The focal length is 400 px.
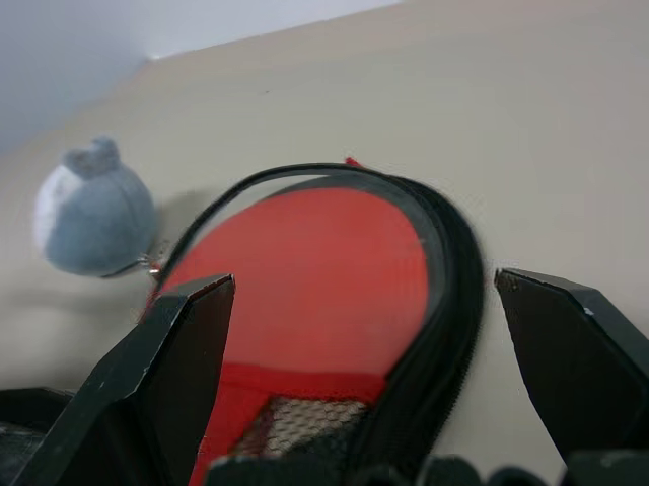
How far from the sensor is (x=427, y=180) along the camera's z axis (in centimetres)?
22.7

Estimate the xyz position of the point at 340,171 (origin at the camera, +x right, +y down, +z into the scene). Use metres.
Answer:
(0.013, -0.045, 0.254)

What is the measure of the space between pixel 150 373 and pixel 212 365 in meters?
0.025

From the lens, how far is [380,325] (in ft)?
0.551

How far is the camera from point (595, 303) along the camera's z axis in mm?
73

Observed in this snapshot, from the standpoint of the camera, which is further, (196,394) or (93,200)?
(93,200)

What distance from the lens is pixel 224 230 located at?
251 millimetres

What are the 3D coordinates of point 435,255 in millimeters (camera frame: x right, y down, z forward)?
(54, 6, 184)

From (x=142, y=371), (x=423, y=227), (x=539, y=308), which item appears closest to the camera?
(x=142, y=371)

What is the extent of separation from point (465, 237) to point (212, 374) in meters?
0.142

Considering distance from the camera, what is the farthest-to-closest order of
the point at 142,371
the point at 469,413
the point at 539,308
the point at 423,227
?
the point at 423,227
the point at 469,413
the point at 539,308
the point at 142,371

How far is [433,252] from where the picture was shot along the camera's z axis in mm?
186

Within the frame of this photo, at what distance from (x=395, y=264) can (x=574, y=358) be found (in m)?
0.117

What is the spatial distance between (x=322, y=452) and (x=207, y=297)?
81 mm

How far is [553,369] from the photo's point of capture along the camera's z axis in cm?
7.8

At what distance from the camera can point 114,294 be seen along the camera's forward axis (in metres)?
0.248

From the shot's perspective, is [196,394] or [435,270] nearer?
[196,394]

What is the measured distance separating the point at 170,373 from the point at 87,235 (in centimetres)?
21.6

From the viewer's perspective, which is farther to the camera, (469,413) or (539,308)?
(469,413)

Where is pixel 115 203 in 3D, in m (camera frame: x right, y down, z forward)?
(-0.128, -0.025, 0.250)

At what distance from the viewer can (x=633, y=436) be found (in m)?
0.063

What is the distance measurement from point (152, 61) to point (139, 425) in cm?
79.9

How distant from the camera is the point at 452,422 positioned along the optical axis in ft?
0.448
